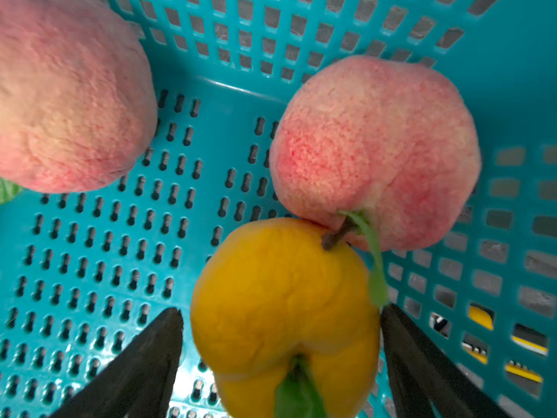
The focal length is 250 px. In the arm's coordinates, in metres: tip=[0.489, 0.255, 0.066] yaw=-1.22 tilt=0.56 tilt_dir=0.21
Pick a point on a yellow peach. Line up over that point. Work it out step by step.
Yellow peach: at (283, 299)
Going straight down, the gripper lands at: (282, 329)
Offset right in the image ≈ -0.001 m
Offset up in the image ≈ 0.016 m
Image right, in the arm's axes = (cos(yaw), sin(yaw)) = (cos(-1.22), sin(-1.22)) = (0.344, -0.939)
Image up, in the arm's axes = (-sin(yaw), cos(yaw)) = (0.939, 0.344)
Move = offset right × image right + offset up × image up = -0.001 × (0.344, -0.939) + 0.016 × (0.939, 0.344) = (0.015, 0.006) m
Target = tip + move = (0.489, 0.255) + (0.015, 0.006) = (0.504, 0.261) m
Length of the move = √(0.015² + 0.006²) = 0.016 m
Lined up before the move (within 0.02 m)? 0.016 < 0.02, so yes
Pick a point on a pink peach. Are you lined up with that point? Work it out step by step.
Pink peach: at (374, 150)
Going straight down, the gripper lands at: (282, 329)
Offset right in the image ≈ 0.026 m
Offset up in the image ≈ 0.059 m
Image right, in the arm's axes = (cos(yaw), sin(yaw)) = (cos(-1.22), sin(-1.22)) = (0.344, -0.939)
Image up, in the arm's axes = (-sin(yaw), cos(yaw)) = (0.939, 0.344)
Move = offset right × image right + offset up × image up = 0.026 × (0.344, -0.939) + 0.059 × (0.939, 0.344) = (0.064, -0.004) m
Target = tip + move = (0.489, 0.255) + (0.064, -0.004) = (0.553, 0.251) m
Length of the move = √(0.064² + (-0.004)²) = 0.064 m
Lined up (within 0.02 m)? 0.064 ≥ 0.02, so no
